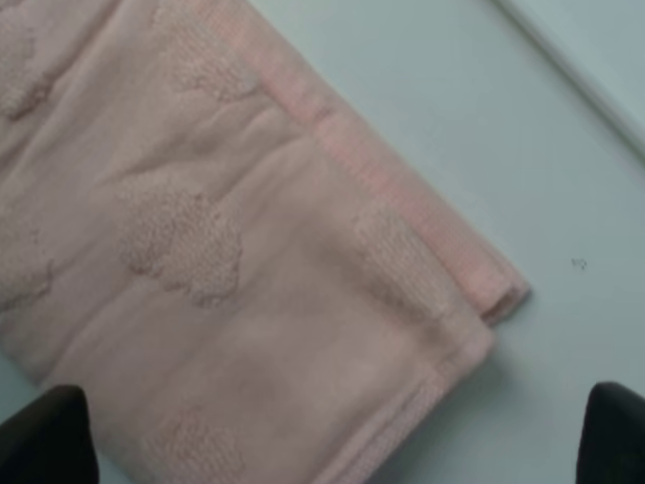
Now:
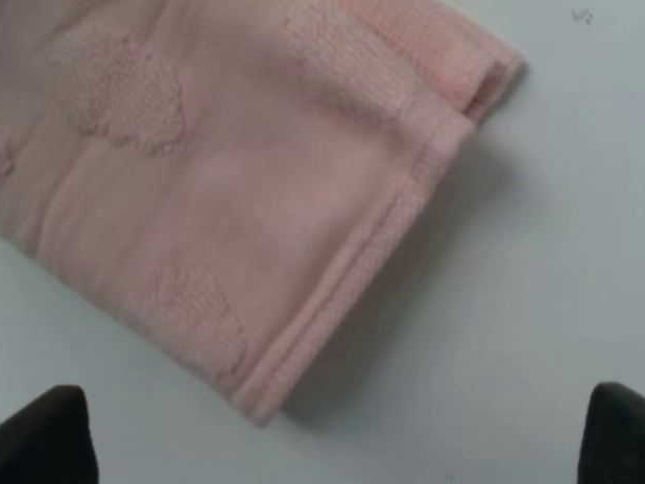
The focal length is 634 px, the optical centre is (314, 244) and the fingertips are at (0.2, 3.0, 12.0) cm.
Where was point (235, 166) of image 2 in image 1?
[275, 329]
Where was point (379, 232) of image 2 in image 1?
[400, 415]
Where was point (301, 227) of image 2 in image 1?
[329, 399]
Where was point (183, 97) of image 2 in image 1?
[241, 258]
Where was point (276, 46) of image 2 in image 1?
[342, 237]
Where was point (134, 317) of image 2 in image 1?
[140, 464]
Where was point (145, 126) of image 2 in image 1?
[199, 277]
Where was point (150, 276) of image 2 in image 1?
[169, 424]
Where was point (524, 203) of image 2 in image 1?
[515, 406]
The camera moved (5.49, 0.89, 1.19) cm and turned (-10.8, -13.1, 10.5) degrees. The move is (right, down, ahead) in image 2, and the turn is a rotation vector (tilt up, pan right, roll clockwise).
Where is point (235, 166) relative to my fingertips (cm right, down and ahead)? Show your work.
Same point in image 1: (275, 329)
Lens distortion: small
Without the rotation = (275, 329) rotated by (10.8, 13.1, -10.5) degrees = (426, 202)
Parallax in x = 426 - 235 = 191 px
Pixels from centre = 426 - 314 = 112 px
Depth = (focal length × move right - pixels from centre × move ahead) / parallax = (634 × 5.49 - 112 × 1.19) / 191 = (3480.66 - 133.28) / 191 = 3347.38 / 191 = 17.5 cm
Right of the camera = (x - centre x) × depth / focal length = (235 - 314) × 17.5 / 634 = -2.2 cm
Down from the camera = (y - centre y) × depth / focal length = (166 - 244) × 17.5 / 634 = -2.2 cm
From the fingertips = (right, down, depth) - fingertips = (-2.2, -2.2, 17.5) - (0.2, 3.0, 12.0) = (-2.4, -5.2, 5.5) cm
Between the fingers? no
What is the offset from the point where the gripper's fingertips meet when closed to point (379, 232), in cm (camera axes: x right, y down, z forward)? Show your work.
Same point in image 1: (400, 415)
Lens distortion: small
Without the rotation = (400, 415) rotated by (10.8, 13.1, -10.5) degrees = (570, 266)
Parallax in x = 570 - 379 = 191 px
Pixels from centre = 570 - 314 = 256 px
Depth = (focal length × move right - pixels from centre × move ahead) / parallax = (634 × 5.49 - 256 × 1.19) / 191 = (3480.66 - 304.64) / 191 = 3176.02 / 191 = 16.6 cm
Right of the camera = (x - centre x) × depth / focal length = (379 - 314) × 16.6 / 634 = 1.7 cm
Down from the camera = (y - centre y) × depth / focal length = (232 - 244) × 16.6 / 634 = -0.3 cm
From the fingertips = (right, down, depth) - fingertips = (1.7, -0.3, 16.6) - (0.2, 3.0, 12.0) = (1.5, -3.3, 4.6) cm
Between the fingers? no
